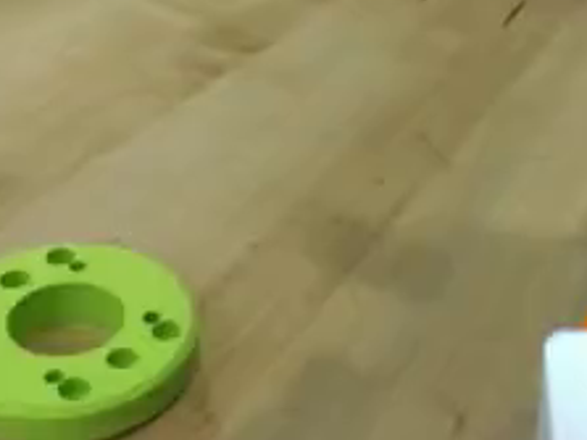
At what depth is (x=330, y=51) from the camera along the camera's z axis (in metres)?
0.59

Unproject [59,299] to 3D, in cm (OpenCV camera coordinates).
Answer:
(-8.3, 2.9, 38.0)

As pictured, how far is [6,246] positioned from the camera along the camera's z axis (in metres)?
0.43

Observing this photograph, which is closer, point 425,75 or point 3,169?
point 3,169

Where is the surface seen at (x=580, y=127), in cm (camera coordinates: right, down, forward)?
(16.7, -5.4, 54.2)

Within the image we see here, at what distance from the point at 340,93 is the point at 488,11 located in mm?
171

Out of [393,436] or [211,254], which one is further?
[211,254]

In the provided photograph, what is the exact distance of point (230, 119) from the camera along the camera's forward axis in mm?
518

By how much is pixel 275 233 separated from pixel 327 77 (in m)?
0.15

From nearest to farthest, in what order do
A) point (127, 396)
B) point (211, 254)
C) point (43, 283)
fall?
point (127, 396), point (43, 283), point (211, 254)

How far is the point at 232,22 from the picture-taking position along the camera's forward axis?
0.61 metres

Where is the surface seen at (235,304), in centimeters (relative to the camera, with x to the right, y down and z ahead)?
(-2.2, 3.4, 40.5)

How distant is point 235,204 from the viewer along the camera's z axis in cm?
45.9

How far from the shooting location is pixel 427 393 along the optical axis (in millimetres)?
371

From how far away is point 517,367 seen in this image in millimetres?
384

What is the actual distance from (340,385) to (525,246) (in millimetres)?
129

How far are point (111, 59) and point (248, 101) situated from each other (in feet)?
0.27

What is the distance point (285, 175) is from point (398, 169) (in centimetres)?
5.8

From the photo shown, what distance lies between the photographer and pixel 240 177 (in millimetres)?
477

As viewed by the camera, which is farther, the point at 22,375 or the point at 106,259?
the point at 106,259

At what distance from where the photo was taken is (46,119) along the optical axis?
1.655ft

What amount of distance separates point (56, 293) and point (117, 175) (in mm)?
105

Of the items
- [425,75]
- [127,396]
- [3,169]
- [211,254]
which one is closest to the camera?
[127,396]
